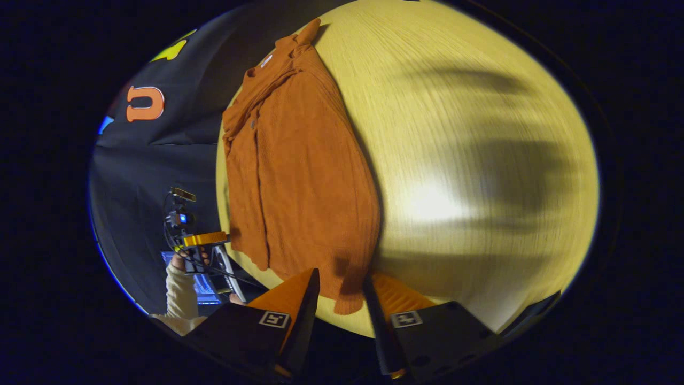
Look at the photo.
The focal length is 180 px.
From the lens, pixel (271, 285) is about 11.3 inches away.
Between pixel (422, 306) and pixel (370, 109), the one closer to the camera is pixel (422, 306).
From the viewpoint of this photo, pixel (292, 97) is 7.8 inches away.
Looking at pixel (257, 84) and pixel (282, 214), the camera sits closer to pixel (282, 214).
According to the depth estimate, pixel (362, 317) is 5.9 inches from the camera.
